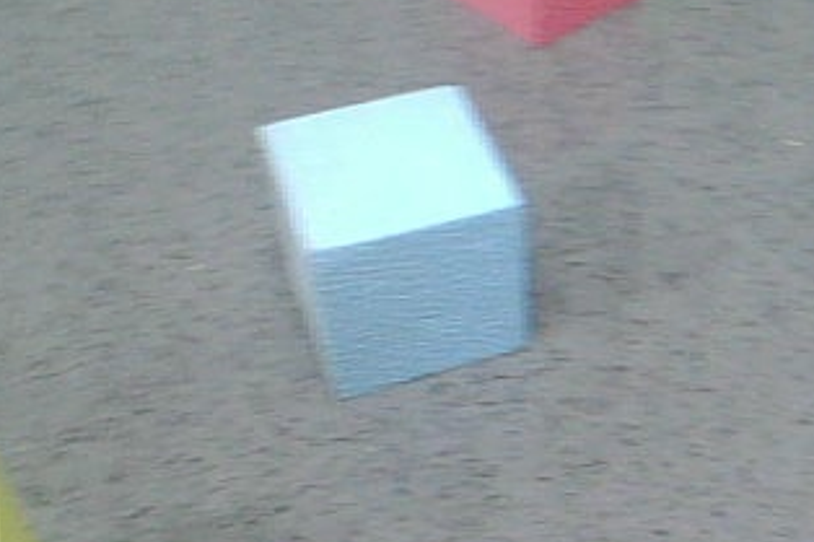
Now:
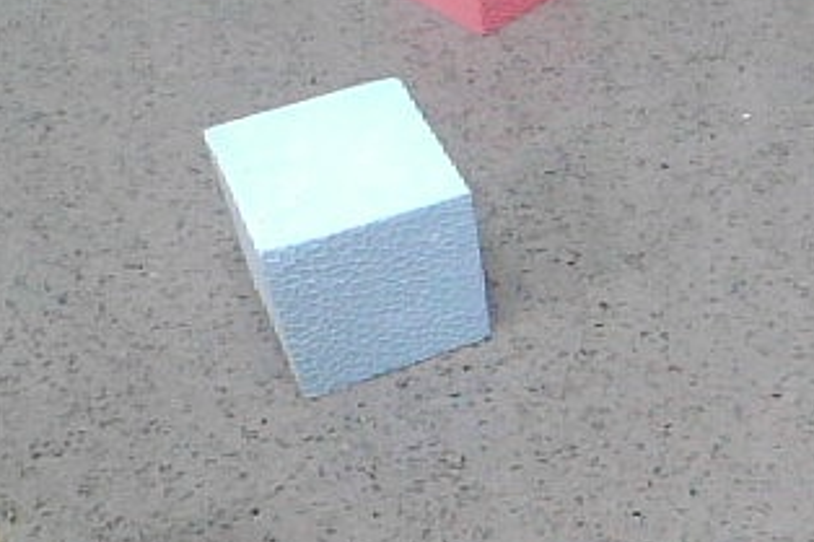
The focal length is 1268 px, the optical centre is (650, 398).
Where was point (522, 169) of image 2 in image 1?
[567, 183]
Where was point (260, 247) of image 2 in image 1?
[307, 247]
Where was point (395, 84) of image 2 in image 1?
[452, 92]
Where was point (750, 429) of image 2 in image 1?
[778, 454]
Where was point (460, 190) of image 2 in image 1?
[507, 201]
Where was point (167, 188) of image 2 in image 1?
[213, 180]
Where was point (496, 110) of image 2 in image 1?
[542, 122]
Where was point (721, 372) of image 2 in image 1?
[752, 396]
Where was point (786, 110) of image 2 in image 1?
out of view
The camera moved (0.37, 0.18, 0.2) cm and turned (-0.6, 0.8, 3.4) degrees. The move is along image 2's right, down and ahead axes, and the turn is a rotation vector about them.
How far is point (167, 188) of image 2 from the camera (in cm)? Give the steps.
In image 1: (213, 180)
Lens distortion: small
Corrected for the turn = (213, 180) rotated by (0.6, -0.8, -3.4) degrees = (180, 192)
Shift in x = 180 - 167 = 13 px
Pixels from centre = 180 - 650 = -470 px
Depth = (focal length · move right - pixels from centre · move ahead) / shift = (1268 · 0.37 - (-470) · 0.2) / 13 = (469.16 - (-94)) / 13 = 563.16 / 13 = 43.3 cm
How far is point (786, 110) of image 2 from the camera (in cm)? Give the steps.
In image 1: out of view, so can't triangulate
Depth by eye ≈ 46.7 cm
